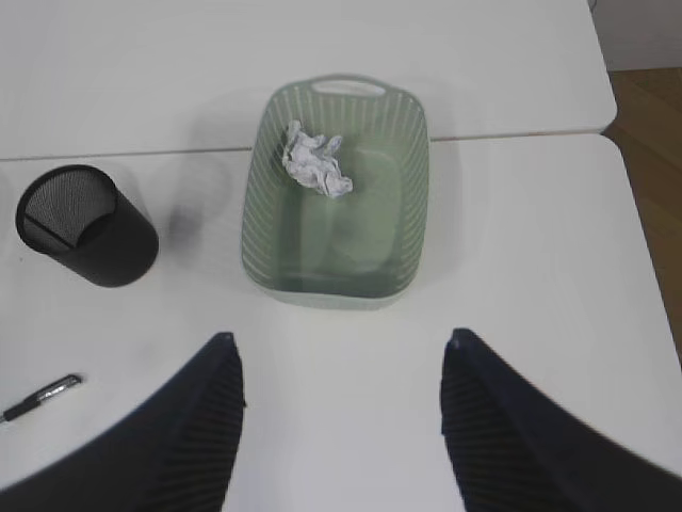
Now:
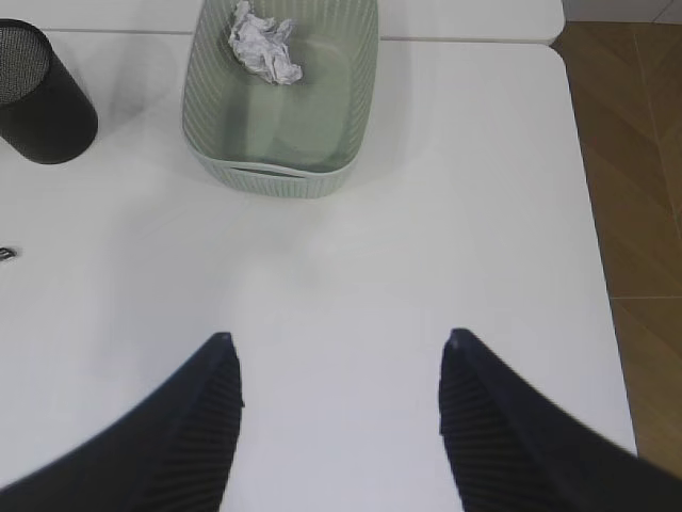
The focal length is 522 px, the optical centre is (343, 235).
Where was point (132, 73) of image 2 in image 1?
[190, 191]
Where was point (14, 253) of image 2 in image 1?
[81, 379]
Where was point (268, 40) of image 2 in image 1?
[319, 158]
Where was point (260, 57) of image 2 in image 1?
[312, 175]
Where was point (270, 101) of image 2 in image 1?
[322, 211]
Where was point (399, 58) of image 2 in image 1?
[448, 158]
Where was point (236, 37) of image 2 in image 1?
[288, 158]
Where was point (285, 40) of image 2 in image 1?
[334, 153]
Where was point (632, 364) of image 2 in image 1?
out of view
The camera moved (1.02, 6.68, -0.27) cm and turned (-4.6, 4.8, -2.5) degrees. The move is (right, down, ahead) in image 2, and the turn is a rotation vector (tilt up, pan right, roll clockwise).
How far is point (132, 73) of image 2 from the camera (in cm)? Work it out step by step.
In image 1: (190, 191)
Lens distortion: small
Without the rotation = (190, 191) rotated by (4.6, -4.8, 2.5) degrees = (142, 139)
Parallax in y = 139 - 73 = 66 px
Pixels from centre = 139 - 235 = -96 px
Depth = (focal length * move down - pixels from centre * move ahead) / parallax = (522 * 6.68 - (-96) * (-0.27)) / 66 = (3486.96 - 25.92) / 66 = 3461.04 / 66 = 52.4 cm
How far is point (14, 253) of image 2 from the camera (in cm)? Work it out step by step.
In image 1: (81, 379)
Lens distortion: small
Without the rotation = (81, 379) rotated by (4.6, -4.8, 2.5) degrees = (24, 328)
Parallax in y = 328 - 253 = 75 px
Pixels from centre = 328 - 235 = 93 px
Depth = (focal length * move down - pixels from centre * move ahead) / parallax = (522 * 6.68 - 93 * (-0.27)) / 75 = (3486.96 - (-25.11)) / 75 = 3512.07 / 75 = 46.8 cm
